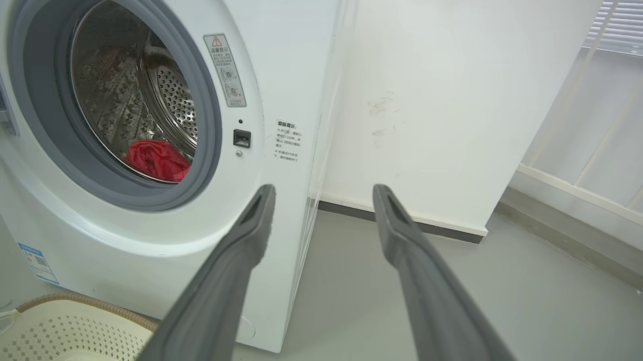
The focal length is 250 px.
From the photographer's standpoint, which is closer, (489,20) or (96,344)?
(96,344)

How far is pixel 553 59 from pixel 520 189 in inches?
36.99

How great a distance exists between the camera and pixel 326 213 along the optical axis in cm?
105.0

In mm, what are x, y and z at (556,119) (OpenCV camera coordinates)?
(1210, -296, 1226)

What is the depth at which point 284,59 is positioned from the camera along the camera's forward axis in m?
0.262

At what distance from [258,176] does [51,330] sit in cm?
51.2

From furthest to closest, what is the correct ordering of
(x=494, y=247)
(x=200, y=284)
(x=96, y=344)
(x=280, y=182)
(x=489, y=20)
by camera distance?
1. (x=494, y=247)
2. (x=489, y=20)
3. (x=96, y=344)
4. (x=280, y=182)
5. (x=200, y=284)

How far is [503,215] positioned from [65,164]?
1.642 meters

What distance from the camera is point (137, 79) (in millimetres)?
673

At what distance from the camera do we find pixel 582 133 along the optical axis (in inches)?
45.94

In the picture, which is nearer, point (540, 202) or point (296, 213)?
point (296, 213)

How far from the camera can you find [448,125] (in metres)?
0.845

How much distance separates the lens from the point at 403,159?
919 millimetres

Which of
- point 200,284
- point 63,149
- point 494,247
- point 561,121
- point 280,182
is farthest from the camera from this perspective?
point 561,121

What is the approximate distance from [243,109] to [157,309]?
48.3 cm

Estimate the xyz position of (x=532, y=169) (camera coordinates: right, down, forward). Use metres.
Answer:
(1.162, -0.044, 1.327)

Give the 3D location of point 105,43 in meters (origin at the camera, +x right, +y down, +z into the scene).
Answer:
(-0.450, -0.281, 0.499)

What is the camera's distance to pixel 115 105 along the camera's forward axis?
1.989 feet

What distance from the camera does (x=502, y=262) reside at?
3.051 feet

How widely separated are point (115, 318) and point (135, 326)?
43 mm

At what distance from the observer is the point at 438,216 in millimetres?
990

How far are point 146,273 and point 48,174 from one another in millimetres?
243

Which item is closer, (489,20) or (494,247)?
(489,20)
